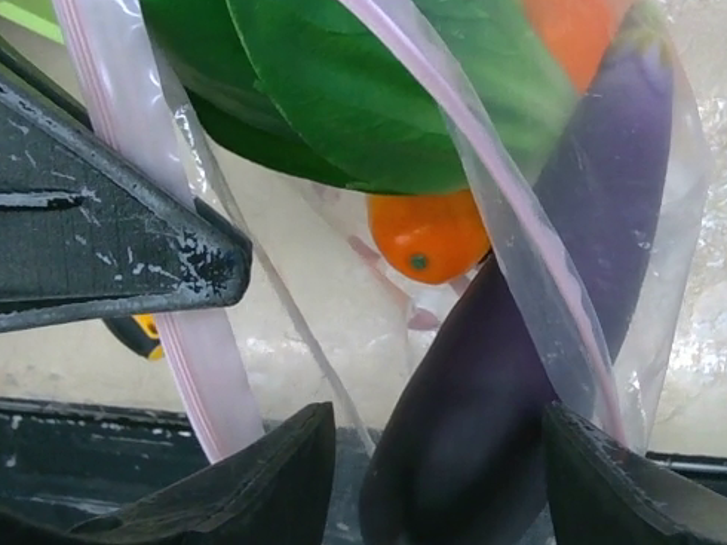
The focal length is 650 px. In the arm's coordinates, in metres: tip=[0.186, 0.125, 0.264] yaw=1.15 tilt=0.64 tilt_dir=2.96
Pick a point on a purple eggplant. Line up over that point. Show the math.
Purple eggplant: pixel (454, 499)
Spot straight below the gripper: (435, 417)
Gap right in the image ≈ 0.006 m
Gap up in the image ≈ -0.014 m
Image right, in the arm's axes = (cos(yaw), sin(yaw)) = (cos(1.15), sin(1.15)) = (0.408, 0.913)
Image up, in the arm's axes = (-sin(yaw), cos(yaw)) = (-0.913, 0.408)
Move = gap right × image right + gap up × image up = 0.006 × (0.408, 0.913) + (-0.014) × (-0.913, 0.408) = (0.015, 0.000) m
Goal = tip + move = (0.186, 0.125) + (0.015, 0.000) = (0.201, 0.125) m
Distance to move = √(0.015² + 0.000²) = 0.015 m
Lined up already (within 0.02 m)? 0.015 < 0.02, so yes
